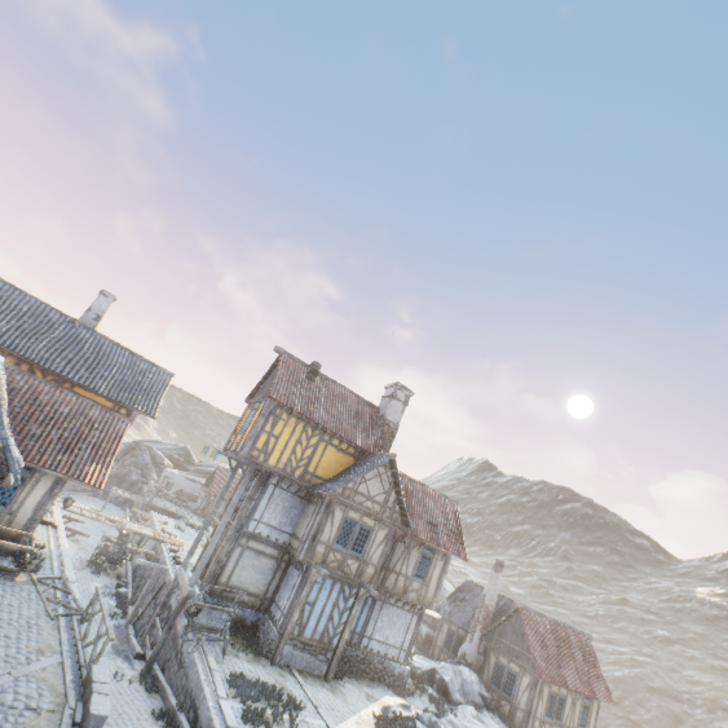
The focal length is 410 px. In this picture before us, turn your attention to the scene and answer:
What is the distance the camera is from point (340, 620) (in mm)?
18547

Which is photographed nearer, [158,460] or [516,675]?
[516,675]

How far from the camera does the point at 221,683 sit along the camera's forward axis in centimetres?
1315

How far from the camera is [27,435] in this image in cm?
1664

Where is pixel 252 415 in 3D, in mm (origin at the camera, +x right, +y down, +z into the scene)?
(-5643, 2727, 20995)

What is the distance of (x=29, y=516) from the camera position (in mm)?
16324

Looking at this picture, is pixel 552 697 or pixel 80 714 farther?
pixel 552 697

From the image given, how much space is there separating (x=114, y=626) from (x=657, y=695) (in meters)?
61.6

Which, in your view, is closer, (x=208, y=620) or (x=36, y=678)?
(x=36, y=678)

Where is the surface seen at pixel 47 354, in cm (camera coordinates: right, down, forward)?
(-1609, -35, 2121)

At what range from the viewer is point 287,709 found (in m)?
13.5

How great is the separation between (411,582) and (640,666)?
185 ft

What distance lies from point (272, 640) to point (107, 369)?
1672 cm

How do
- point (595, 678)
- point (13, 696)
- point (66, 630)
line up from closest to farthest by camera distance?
point (13, 696) → point (66, 630) → point (595, 678)

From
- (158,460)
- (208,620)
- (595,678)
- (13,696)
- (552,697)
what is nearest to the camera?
(13,696)

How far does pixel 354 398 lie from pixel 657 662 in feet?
218

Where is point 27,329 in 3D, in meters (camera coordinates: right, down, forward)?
(-17.12, -1.67, 21.32)

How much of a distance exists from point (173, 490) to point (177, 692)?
129 ft

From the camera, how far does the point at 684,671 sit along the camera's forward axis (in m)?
55.2

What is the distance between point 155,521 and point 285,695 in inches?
947

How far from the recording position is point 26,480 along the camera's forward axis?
53.5 feet

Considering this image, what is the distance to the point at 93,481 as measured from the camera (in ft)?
57.2

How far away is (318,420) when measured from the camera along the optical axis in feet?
68.5
